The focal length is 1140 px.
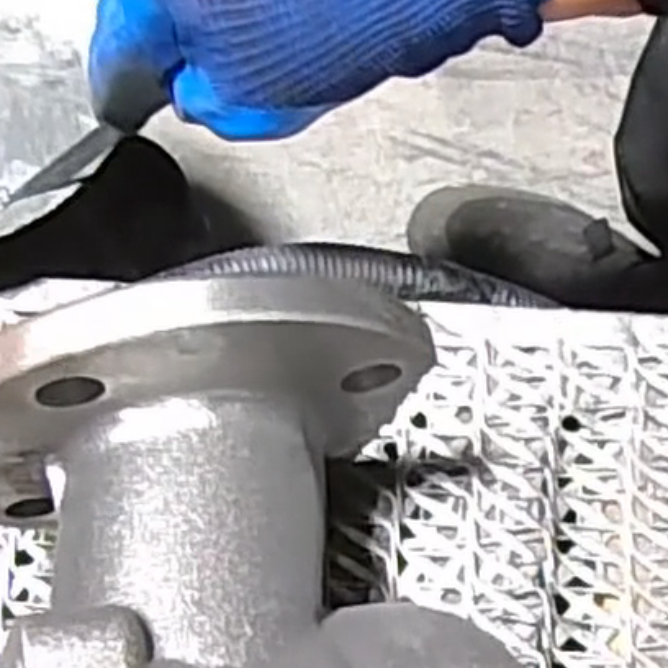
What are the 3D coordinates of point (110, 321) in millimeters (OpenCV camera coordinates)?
(-56, -3, 285)

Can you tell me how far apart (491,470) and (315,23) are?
184 millimetres

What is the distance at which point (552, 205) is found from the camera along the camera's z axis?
2.198ft

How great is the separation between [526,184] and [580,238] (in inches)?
4.35

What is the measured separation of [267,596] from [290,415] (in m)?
0.065

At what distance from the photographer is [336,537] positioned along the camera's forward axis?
1.386ft

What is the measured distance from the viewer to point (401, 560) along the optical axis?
1.381 feet

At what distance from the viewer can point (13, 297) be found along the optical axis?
47.0cm

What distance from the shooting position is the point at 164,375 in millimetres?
303

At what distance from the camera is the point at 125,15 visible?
1.183 ft

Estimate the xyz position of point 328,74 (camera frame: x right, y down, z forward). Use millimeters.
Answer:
(-2, -76, 342)

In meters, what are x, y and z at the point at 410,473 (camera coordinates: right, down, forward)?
(0.029, 0.054, 0.436)

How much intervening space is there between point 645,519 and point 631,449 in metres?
0.028

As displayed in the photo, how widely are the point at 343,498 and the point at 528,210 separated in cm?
29.3

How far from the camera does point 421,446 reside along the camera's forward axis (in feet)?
1.441

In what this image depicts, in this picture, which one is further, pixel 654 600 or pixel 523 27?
pixel 654 600

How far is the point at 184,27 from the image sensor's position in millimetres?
348

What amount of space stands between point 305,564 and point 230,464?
0.113 ft

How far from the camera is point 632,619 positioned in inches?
16.08
